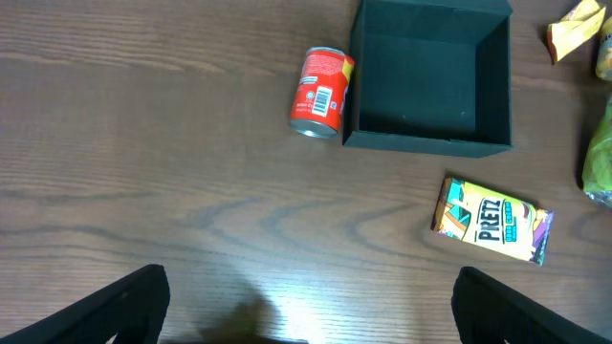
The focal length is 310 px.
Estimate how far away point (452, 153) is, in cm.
44.2
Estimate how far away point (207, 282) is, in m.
0.419
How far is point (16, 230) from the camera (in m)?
0.416
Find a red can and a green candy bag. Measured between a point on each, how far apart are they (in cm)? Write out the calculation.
Red can: at (317, 109), depth ≈ 38.4 cm
Green candy bag: at (591, 180), depth ≈ 43.4 cm
Offset across the image ≈ 39.8 cm
Depth offset = 43.4 − 38.4 = 5.0 cm
Straight-line distance = √(offset across the image² + depth offset²) = √(39.8² + 5.0²) = 40.1 cm
